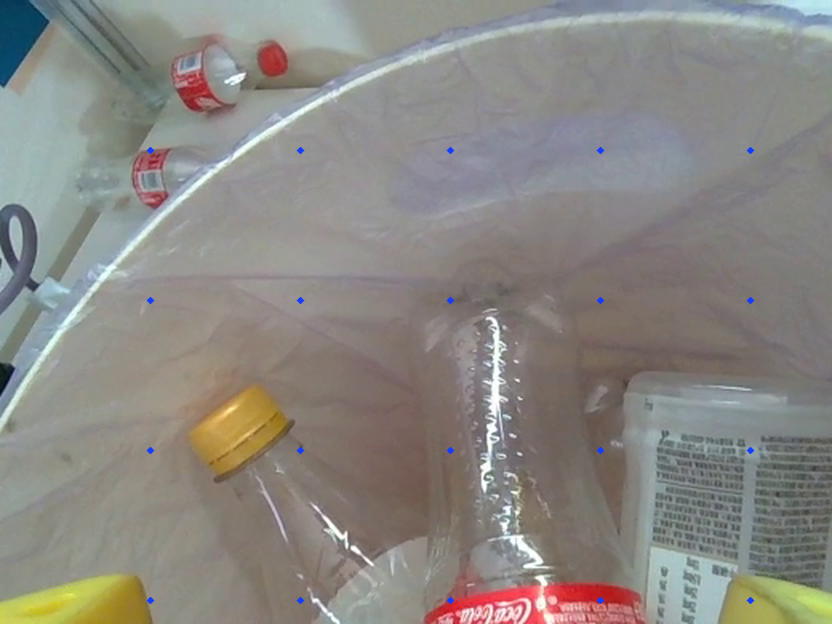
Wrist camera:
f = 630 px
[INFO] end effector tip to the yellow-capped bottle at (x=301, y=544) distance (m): 0.13
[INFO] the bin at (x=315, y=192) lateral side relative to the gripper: left
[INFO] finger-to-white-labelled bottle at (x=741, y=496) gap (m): 0.11
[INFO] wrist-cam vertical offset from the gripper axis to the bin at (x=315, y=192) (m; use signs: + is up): 0.04
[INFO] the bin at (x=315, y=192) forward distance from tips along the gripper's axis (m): 0.13
